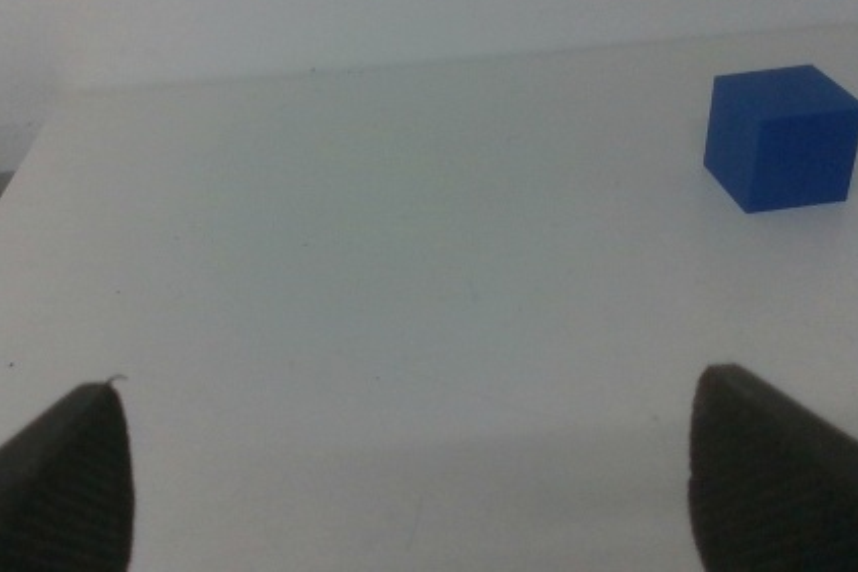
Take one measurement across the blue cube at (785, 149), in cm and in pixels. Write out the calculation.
Actual span ≈ 6.5 cm
Opposite edges: (776, 70), (793, 206)
Apparent span = √((793 - 776)² + (206 - 70)²) = 137 px
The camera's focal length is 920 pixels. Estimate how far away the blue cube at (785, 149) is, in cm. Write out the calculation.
Distance from the camera = focal length × actual span / apparent span = 920 × 6.5 / 137 = 43.6 cm
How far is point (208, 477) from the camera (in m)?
0.325
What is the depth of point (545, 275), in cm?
40.7
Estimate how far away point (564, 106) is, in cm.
54.4
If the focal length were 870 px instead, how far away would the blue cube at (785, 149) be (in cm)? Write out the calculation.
Distance from the camera = focal length × actual span / apparent span = 870 × 6.5 / 137 = 41.3 cm
